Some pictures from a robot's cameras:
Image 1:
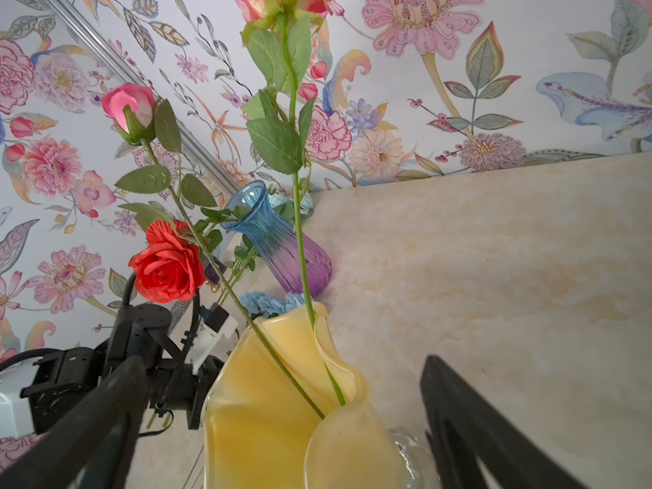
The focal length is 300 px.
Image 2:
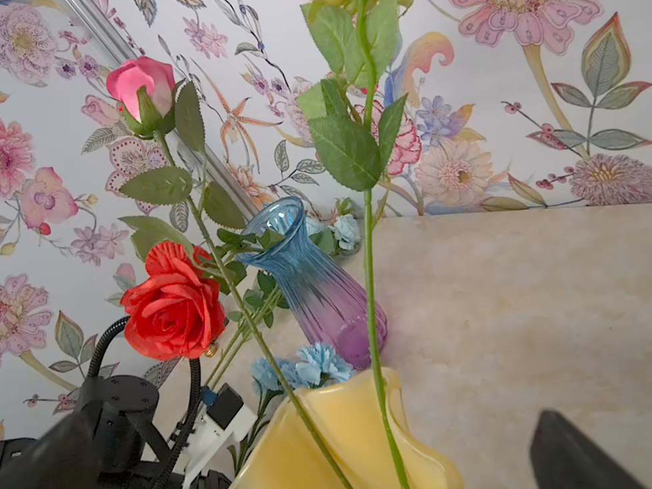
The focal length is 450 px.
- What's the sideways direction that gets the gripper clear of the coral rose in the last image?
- Right.
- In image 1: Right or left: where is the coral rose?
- Left.
